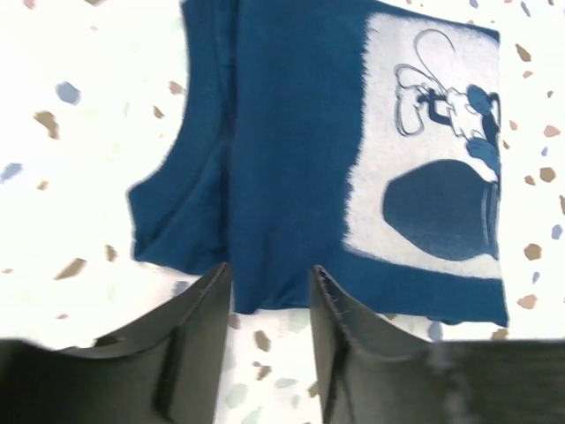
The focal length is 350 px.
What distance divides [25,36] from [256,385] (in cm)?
25.4

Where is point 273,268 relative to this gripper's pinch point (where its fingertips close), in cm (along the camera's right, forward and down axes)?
(-0.1, 5.4, 0.7)

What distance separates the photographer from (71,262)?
19.5cm

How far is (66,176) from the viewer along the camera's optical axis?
7.89 inches

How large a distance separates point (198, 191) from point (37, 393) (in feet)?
0.586

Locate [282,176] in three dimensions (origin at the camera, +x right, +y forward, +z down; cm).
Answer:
(-0.4, 20.5, -2.3)

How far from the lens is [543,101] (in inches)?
11.98

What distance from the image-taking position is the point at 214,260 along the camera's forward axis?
0.208 metres

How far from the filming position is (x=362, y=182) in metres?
0.207

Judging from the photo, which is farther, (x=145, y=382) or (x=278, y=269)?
(x=278, y=269)

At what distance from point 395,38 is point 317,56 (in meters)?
0.058

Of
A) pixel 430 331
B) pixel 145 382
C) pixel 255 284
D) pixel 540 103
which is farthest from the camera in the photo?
pixel 540 103

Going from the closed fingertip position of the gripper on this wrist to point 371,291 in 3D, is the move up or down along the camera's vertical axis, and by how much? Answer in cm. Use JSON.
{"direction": "down", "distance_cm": 2.1}

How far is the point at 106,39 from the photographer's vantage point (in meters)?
0.217

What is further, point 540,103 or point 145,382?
point 540,103

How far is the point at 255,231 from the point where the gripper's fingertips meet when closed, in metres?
0.057

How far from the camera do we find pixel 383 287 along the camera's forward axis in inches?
8.07

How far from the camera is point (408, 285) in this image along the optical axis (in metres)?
0.206

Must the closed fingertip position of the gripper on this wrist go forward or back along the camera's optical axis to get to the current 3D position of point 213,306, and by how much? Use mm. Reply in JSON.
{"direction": "back", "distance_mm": 42}

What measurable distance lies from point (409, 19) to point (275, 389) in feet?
0.865

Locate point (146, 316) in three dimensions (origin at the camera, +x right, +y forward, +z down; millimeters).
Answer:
(-37, 89, 26)

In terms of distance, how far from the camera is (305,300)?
0.204 m

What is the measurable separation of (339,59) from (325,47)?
1.2 cm

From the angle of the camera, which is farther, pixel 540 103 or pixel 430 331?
pixel 540 103

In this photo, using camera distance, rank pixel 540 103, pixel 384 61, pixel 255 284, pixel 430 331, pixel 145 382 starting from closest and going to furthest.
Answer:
pixel 145 382 → pixel 255 284 → pixel 384 61 → pixel 430 331 → pixel 540 103

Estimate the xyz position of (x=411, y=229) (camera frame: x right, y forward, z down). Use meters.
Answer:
(0.074, 0.206, 0.009)

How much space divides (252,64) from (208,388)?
18.2 centimetres
